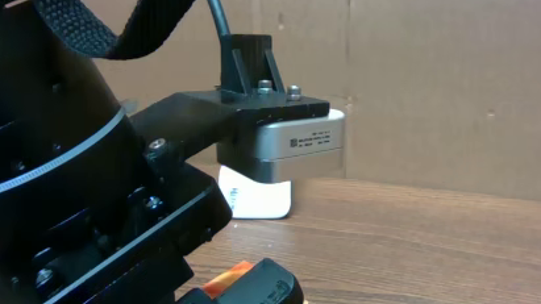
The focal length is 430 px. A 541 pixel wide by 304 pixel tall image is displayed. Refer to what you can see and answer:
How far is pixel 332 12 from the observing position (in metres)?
0.586

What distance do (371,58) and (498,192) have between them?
0.845ft

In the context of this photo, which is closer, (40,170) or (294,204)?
(40,170)

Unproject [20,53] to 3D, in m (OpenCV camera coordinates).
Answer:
(-0.059, -0.023, 0.109)

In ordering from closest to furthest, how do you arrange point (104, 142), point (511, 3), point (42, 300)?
point (42, 300), point (104, 142), point (511, 3)

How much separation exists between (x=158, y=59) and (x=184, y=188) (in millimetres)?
647

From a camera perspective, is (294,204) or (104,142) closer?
(104,142)

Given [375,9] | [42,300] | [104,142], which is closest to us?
[42,300]

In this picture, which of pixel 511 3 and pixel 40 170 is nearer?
pixel 40 170

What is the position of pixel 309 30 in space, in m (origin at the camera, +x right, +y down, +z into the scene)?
(0.057, -0.168, 0.607)

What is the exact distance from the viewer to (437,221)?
0.509 metres

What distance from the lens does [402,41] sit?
22.02 inches

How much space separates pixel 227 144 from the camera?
0.168 metres

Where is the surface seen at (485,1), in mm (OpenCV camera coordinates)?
(261, -182, 506)

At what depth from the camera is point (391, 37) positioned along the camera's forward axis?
1.848 feet

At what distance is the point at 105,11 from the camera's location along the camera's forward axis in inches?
29.35

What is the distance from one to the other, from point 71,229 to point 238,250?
0.365 meters

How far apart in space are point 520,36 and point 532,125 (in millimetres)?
114

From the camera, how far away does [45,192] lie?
11.6cm

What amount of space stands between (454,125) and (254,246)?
0.315 meters

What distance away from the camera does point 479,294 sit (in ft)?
1.230

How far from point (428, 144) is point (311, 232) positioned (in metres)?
0.220

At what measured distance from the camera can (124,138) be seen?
0.132 meters
